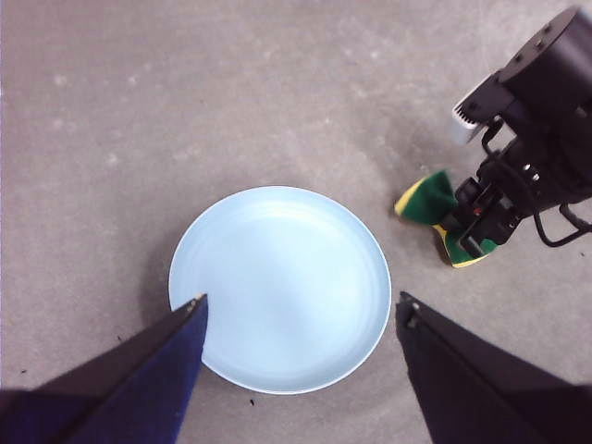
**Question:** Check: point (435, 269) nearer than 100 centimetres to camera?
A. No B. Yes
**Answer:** B

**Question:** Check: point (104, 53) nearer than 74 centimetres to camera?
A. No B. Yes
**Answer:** B

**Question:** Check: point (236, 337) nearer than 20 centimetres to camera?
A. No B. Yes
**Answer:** A

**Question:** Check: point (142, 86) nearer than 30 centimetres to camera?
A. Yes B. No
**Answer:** B

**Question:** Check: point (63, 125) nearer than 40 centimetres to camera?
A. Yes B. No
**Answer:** B

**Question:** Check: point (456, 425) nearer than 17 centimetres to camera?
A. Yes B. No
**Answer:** A

